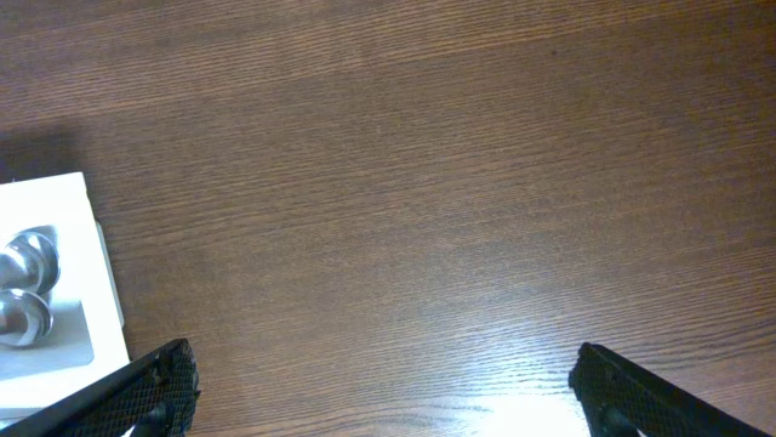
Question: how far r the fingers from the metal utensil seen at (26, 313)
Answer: approximately 0.277 m

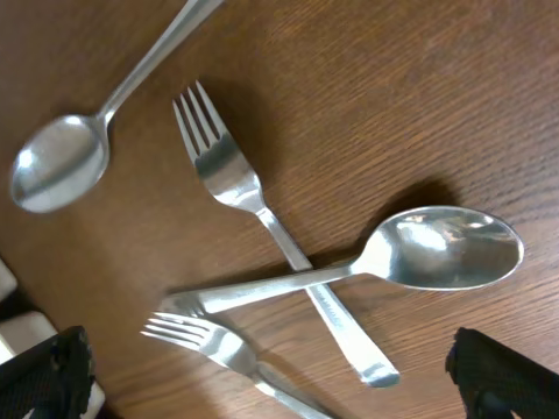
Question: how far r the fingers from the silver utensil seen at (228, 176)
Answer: approximately 0.100 m

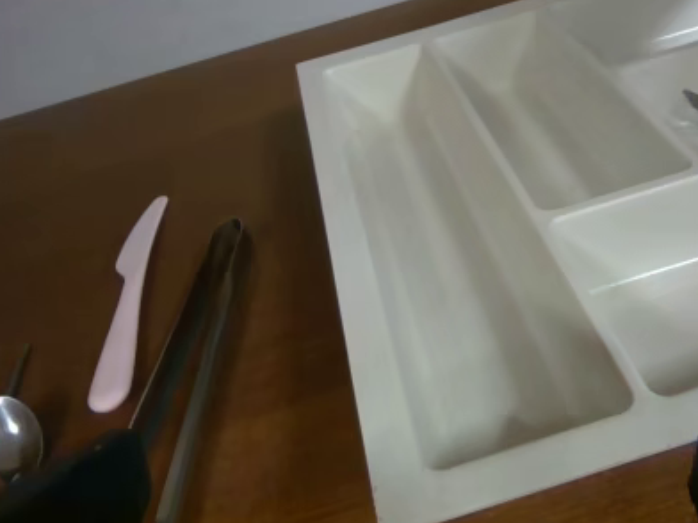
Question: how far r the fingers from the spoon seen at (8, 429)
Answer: approximately 0.255 m

